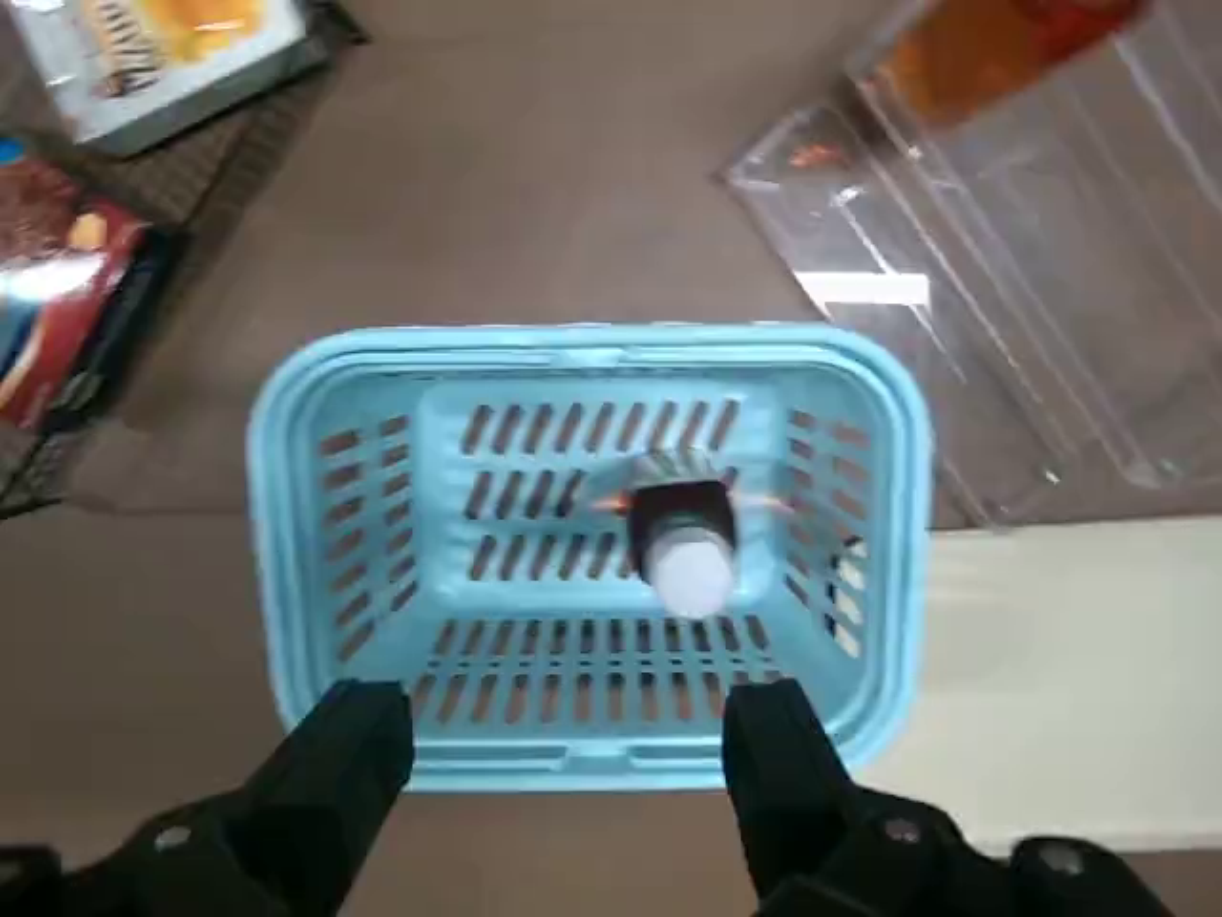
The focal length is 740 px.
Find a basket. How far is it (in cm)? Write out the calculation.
Location: (316, 574)
Opposite edges: (257, 562), (925, 555)
Size in the image = √((925 − 257)² + (562 − 555)²) = 668 px
Physical size ≈ 32.2 cm
Depth = focal length × physical size ÷ size in the image = 740 × 32.2 ÷ 668 = 35.7 cm
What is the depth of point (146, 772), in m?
0.573
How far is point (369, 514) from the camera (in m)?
0.440
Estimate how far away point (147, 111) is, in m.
0.443
